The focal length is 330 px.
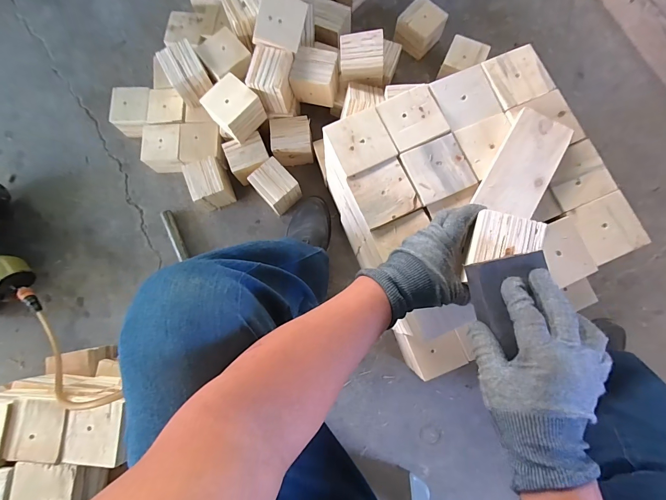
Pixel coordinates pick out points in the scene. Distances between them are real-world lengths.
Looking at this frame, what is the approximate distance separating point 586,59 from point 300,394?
3.604 ft

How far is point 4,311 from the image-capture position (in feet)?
2.581

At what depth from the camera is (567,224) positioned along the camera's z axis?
0.497m

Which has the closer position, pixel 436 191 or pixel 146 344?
pixel 146 344

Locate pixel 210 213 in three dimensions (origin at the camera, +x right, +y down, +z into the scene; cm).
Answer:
(-30.7, -9.3, 82.5)

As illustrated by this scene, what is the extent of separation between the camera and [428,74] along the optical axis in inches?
34.30

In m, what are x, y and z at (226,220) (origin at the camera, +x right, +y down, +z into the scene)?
(-0.268, -0.074, 0.823)

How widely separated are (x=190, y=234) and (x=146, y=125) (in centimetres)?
28.6

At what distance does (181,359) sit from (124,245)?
2.193ft

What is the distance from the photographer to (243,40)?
74.0cm

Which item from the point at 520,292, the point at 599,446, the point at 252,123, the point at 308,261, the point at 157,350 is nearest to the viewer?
the point at 157,350

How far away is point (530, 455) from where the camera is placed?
0.278m

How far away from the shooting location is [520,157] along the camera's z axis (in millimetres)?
498

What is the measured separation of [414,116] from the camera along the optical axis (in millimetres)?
524

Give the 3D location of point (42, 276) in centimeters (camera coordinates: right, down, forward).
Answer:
(-70.9, 6.6, 80.3)

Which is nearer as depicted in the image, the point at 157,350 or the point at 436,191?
the point at 157,350

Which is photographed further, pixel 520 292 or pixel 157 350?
pixel 520 292

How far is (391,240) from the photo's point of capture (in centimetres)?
49.6

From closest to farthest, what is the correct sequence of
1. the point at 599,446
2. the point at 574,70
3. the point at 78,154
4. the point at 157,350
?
the point at 157,350
the point at 599,446
the point at 574,70
the point at 78,154

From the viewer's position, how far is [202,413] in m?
0.232

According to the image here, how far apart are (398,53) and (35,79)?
102.1 centimetres

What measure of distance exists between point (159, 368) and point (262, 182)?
20.57 inches

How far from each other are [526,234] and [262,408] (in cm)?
34.3
